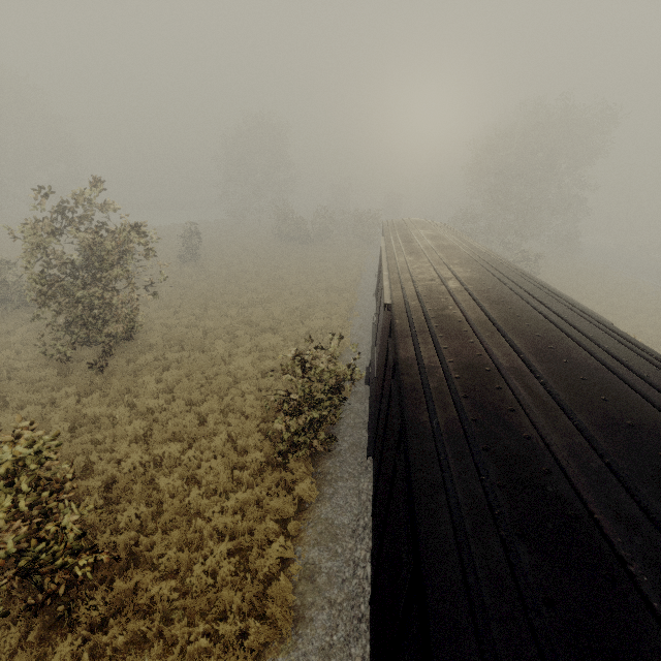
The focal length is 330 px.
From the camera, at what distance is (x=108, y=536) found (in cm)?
691

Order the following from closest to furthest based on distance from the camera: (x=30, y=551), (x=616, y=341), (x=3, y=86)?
(x=616, y=341) → (x=30, y=551) → (x=3, y=86)

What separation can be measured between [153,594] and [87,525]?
7.93 ft

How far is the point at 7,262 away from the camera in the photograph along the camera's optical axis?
1653 cm

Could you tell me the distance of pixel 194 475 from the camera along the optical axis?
8820mm

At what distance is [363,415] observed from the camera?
1059 centimetres

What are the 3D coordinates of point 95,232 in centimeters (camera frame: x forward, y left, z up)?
(998, 709, 295)

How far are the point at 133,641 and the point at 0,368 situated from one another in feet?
39.3

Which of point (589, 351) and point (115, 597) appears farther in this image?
point (115, 597)

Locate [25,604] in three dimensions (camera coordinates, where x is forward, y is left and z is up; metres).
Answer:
(5.41, 5.00, -4.49)

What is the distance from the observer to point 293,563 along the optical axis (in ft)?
22.0

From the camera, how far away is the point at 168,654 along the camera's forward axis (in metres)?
5.56

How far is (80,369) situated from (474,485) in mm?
15060

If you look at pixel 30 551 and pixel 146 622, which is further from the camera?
pixel 146 622

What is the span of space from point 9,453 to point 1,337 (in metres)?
13.9

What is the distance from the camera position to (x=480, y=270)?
7246 mm

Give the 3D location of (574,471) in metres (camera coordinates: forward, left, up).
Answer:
(2.22, -1.64, -0.95)

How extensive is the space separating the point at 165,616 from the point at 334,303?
55.3ft

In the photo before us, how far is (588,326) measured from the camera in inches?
187

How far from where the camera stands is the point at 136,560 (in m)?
6.87

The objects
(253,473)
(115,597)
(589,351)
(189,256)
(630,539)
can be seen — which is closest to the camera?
(630,539)

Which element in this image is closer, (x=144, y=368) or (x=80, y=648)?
(x=80, y=648)
